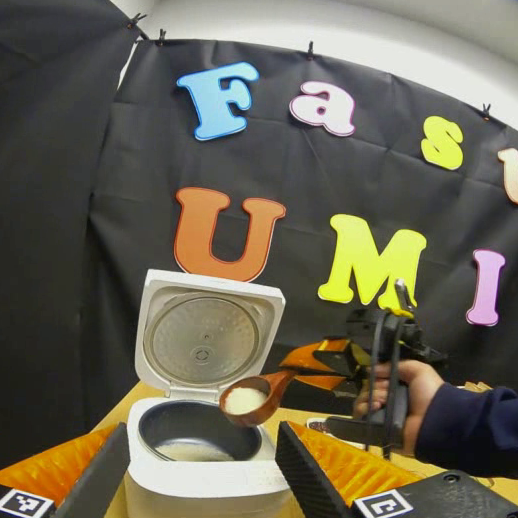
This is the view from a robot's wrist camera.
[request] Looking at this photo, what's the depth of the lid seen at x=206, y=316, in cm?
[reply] about 48.5 cm
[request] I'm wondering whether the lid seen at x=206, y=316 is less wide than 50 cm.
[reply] yes
